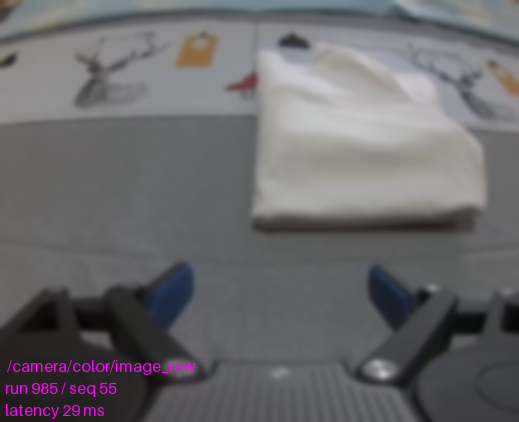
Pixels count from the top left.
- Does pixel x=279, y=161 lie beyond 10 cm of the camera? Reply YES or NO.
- YES.
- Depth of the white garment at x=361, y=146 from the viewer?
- I'd say 31.6 cm.
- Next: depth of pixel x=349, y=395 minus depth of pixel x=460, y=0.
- I'd say -68.0 cm.
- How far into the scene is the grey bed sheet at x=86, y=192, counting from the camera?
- Depth: 32.7 cm.
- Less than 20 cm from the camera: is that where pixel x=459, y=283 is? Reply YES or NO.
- NO.
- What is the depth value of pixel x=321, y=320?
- That's 25.6 cm.
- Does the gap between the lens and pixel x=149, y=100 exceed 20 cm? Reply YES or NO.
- YES.
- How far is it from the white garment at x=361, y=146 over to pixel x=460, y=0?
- Around 85.6 cm.
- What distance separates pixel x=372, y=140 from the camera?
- Roughly 31.8 cm from the viewpoint.
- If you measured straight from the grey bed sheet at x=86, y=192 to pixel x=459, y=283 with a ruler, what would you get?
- The distance is about 38.0 cm.
